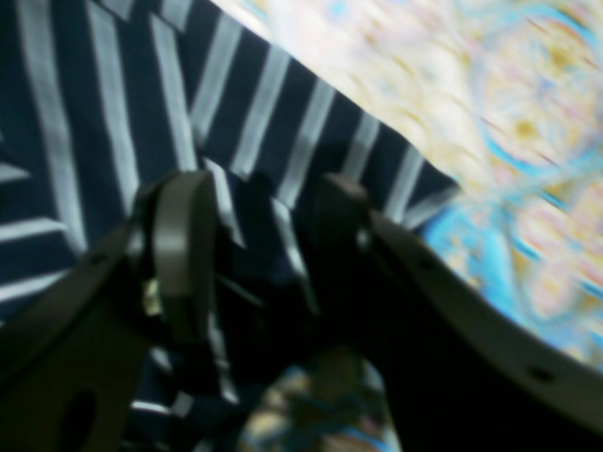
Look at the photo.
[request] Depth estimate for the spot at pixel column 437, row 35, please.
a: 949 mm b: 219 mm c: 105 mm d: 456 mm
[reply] b
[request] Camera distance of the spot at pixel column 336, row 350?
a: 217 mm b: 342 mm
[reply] a
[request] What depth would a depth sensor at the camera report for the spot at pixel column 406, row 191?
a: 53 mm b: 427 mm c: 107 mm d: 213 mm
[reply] d
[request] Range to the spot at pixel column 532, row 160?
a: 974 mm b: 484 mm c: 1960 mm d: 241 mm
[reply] d
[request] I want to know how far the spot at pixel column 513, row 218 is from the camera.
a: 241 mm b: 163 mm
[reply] a
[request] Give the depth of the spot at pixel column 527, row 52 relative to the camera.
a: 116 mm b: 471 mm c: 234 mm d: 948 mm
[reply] c
